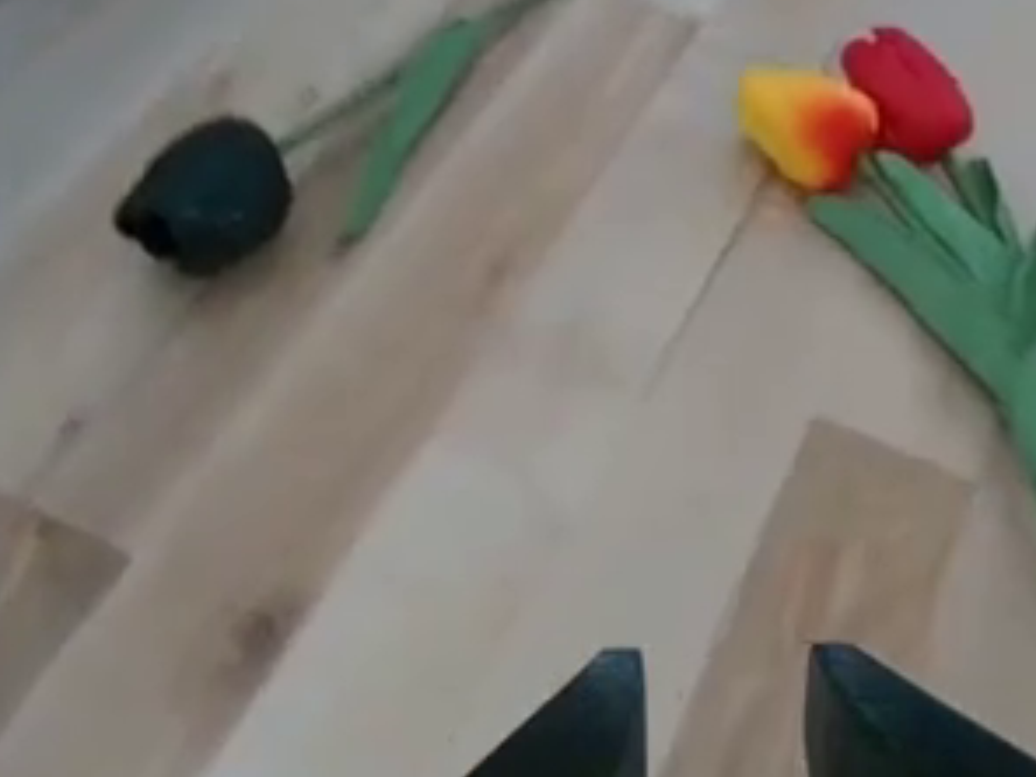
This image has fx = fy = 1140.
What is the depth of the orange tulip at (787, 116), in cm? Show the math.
Actual size: about 4.2 cm
Edges: (738, 92), (860, 153)
Size in the image = sqrt((860 - 738)^2 + (153 - 92)^2) = 136 px
Depth = focal length * actual size / size in the image = 1140 * 4.2 / 136 = 35.2 cm
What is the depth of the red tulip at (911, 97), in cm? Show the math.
Actual size: about 4.4 cm
Edges: (877, 29), (940, 154)
Size in the image = sqrt((940 - 877)^2 + (154 - 29)^2) = 140 px
Depth = focal length * actual size / size in the image = 1140 * 4.4 / 140 = 35.8 cm
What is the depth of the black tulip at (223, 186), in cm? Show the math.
Actual size: about 4.4 cm
Edges: (154, 256), (270, 140)
Size in the image = sqrt((270 - 154)^2 + (256 - 140)^2) = 164 px
Depth = focal length * actual size / size in the image = 1140 * 4.4 / 164 = 30.6 cm
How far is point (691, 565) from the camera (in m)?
0.278
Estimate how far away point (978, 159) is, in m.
0.367
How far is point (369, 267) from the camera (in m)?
0.316
